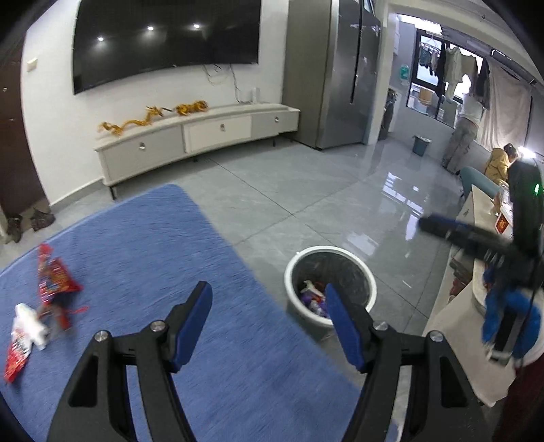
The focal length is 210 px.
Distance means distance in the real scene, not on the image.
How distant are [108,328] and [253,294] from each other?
197mm

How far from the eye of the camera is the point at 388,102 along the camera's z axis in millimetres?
2351

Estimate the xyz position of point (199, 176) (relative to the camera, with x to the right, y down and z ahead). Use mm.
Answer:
(-491, -370, 1389)

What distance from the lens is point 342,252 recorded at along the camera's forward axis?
22.84 inches

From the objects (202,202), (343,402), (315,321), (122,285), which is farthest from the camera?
(202,202)

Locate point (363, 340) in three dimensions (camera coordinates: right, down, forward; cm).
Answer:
(3.7, 4.4, 6.8)

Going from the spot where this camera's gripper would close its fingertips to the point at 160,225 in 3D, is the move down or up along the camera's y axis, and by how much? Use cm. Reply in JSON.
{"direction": "up", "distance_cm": 4.1}

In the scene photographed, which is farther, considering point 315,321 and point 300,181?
point 300,181

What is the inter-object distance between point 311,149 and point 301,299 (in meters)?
1.697

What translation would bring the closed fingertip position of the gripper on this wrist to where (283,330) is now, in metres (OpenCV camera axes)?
(0.015, 0.077, 0.082)

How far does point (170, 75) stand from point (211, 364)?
1.769m

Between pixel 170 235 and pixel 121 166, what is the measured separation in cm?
119.4

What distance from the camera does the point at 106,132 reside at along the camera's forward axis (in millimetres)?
1031

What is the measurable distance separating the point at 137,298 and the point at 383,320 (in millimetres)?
809

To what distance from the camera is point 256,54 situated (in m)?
1.382

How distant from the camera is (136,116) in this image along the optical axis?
1160mm

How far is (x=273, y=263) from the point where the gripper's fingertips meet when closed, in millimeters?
746

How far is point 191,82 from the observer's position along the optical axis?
1.288 m

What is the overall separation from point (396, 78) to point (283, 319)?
409.9 centimetres

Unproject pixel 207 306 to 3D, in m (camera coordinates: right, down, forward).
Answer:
(-0.033, 0.042, 0.104)

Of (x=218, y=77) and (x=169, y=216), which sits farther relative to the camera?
(x=218, y=77)

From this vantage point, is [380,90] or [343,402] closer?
[343,402]

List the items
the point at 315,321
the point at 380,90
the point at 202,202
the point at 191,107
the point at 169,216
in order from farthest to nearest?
the point at 380,90 > the point at 191,107 > the point at 202,202 > the point at 315,321 > the point at 169,216

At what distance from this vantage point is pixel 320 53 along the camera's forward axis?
1335 millimetres

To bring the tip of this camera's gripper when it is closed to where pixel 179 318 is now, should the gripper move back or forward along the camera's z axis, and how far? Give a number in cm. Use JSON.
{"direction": "back", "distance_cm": 5.2}

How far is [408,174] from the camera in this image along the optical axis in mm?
1819

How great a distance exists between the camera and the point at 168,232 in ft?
1.025
